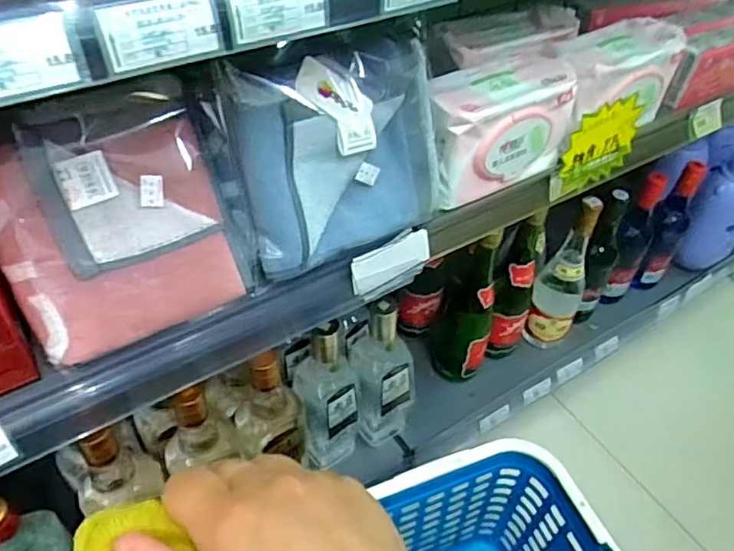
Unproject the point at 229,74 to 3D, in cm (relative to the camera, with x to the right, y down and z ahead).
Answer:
(-10.2, -14.9, 45.2)

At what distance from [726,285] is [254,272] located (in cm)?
133.2

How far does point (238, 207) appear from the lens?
512mm

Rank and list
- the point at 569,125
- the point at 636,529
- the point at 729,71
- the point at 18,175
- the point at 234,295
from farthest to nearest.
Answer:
the point at 636,529
the point at 729,71
the point at 569,125
the point at 234,295
the point at 18,175

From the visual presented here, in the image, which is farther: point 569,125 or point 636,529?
point 636,529

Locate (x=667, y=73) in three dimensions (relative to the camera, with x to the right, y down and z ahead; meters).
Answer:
(0.361, -0.243, 0.732)

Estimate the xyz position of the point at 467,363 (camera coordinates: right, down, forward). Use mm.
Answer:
(151, 132, 912)

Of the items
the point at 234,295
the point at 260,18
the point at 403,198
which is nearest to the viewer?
the point at 260,18

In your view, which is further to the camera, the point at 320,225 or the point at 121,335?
the point at 320,225

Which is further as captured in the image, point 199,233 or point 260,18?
point 199,233

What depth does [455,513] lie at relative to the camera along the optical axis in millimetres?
795

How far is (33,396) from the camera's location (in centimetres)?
45.3

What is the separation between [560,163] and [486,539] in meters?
0.541

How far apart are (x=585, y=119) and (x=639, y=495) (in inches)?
26.30

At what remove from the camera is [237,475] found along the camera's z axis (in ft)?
0.860

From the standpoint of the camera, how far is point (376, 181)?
0.540 metres

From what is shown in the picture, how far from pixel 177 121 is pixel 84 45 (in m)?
0.174

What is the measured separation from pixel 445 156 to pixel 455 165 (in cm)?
1.4

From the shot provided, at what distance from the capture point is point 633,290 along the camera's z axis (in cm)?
113.9

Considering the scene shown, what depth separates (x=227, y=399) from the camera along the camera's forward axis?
0.689 m

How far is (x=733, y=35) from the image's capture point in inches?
32.46

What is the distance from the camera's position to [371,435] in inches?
32.84

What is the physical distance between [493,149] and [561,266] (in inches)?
15.03
